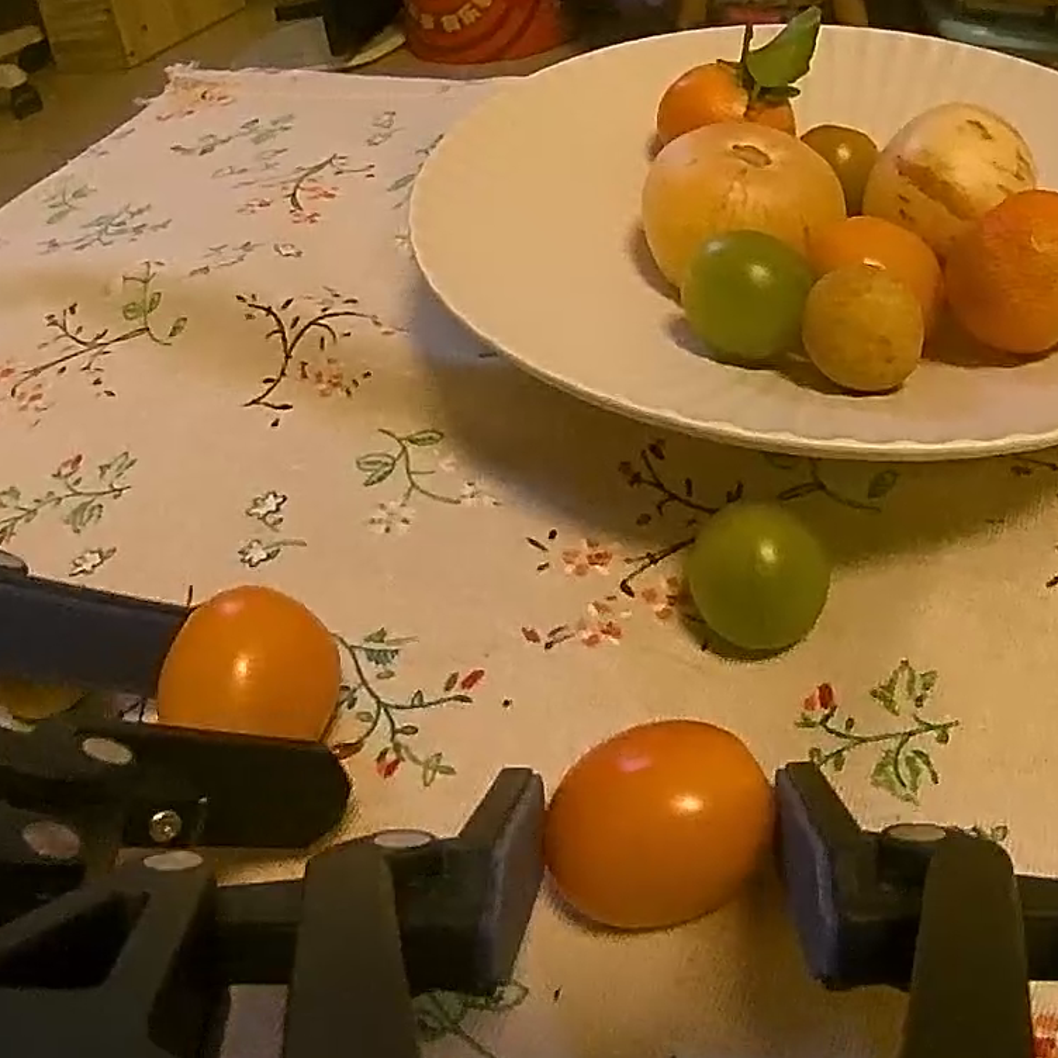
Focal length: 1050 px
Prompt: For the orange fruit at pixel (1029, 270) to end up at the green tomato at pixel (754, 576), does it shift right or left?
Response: Left

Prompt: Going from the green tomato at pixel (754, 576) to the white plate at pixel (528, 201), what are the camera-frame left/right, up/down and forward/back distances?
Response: 5.1 centimetres to the left, 9.6 centimetres up, 7.7 centimetres forward

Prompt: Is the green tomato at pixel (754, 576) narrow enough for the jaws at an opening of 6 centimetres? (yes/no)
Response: Yes

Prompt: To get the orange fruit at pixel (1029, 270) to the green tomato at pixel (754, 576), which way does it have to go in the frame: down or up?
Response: Down

